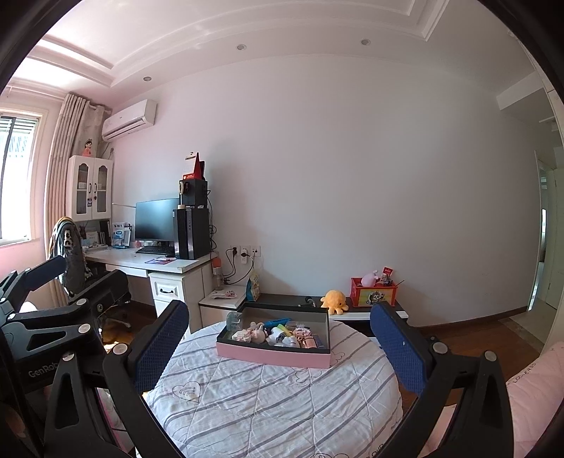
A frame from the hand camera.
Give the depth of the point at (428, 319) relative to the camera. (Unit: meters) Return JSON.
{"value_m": 1.579}

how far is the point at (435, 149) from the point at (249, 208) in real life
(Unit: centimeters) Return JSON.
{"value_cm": 173.3}

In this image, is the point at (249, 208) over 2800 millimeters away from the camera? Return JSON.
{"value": false}

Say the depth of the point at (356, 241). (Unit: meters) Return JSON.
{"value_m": 1.622}

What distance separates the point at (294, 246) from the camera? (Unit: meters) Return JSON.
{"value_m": 1.699}

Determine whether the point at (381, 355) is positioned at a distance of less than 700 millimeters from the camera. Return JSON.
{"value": true}

